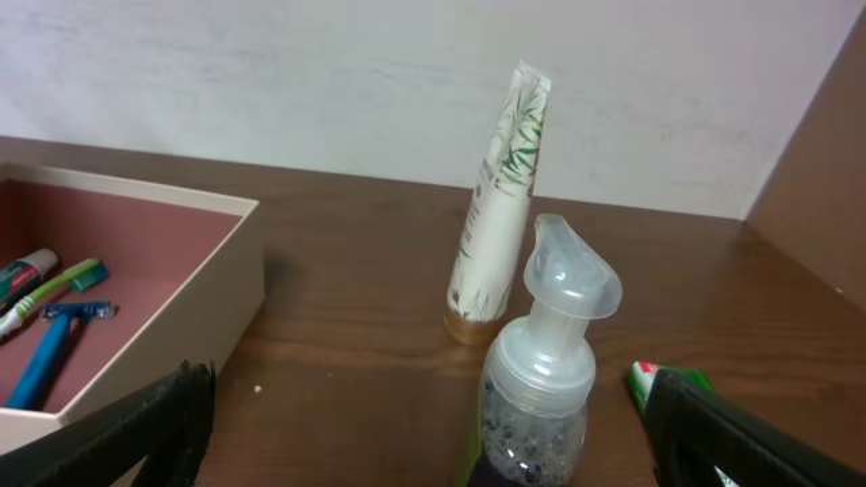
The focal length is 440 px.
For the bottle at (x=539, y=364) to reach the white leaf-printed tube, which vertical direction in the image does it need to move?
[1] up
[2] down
1
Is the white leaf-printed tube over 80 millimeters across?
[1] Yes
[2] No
2
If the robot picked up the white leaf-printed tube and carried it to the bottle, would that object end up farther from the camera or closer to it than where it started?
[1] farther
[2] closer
2
